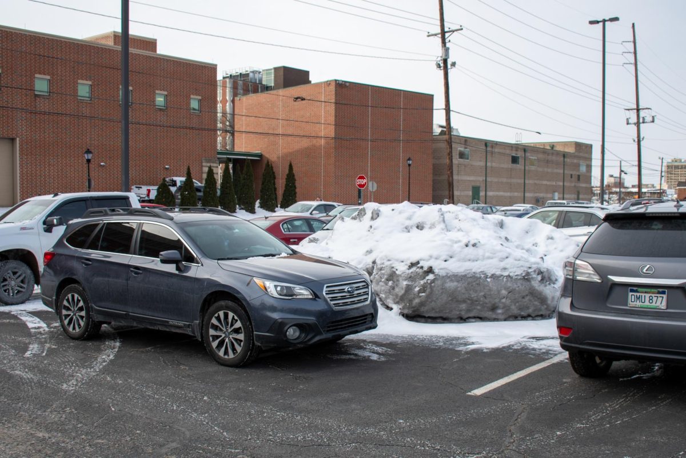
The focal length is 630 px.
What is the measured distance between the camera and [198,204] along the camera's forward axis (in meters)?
40.7

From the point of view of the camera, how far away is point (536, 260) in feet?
32.6

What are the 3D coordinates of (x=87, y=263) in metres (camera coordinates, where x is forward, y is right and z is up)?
(8.16, -3.31, -0.44)

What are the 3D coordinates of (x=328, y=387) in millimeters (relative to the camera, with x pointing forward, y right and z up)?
(6133, -136, -1537)

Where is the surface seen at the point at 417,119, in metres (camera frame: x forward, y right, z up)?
(57.75, 6.78, 9.97)

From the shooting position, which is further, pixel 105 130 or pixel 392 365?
pixel 105 130

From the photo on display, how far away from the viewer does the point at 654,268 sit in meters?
5.39

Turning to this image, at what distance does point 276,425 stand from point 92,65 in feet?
138

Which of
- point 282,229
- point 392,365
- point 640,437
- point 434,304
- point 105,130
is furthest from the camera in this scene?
point 105,130

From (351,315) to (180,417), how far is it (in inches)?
92.7

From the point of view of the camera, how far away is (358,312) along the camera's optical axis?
7074mm

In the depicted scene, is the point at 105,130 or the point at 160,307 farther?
the point at 105,130

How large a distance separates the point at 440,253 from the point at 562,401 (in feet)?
13.4

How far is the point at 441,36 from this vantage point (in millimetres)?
28438

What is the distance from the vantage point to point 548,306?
970 centimetres

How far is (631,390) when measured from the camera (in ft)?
19.7

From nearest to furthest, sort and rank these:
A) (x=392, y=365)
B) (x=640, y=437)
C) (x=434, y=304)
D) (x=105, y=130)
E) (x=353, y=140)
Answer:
(x=640, y=437), (x=392, y=365), (x=434, y=304), (x=105, y=130), (x=353, y=140)

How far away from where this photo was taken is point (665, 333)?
17.1ft

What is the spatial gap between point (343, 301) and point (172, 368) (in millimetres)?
1975

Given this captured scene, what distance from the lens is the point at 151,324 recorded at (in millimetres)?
7441

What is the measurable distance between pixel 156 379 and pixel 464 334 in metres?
4.28

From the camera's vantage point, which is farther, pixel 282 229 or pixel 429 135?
pixel 429 135

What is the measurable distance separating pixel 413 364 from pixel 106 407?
10.6ft
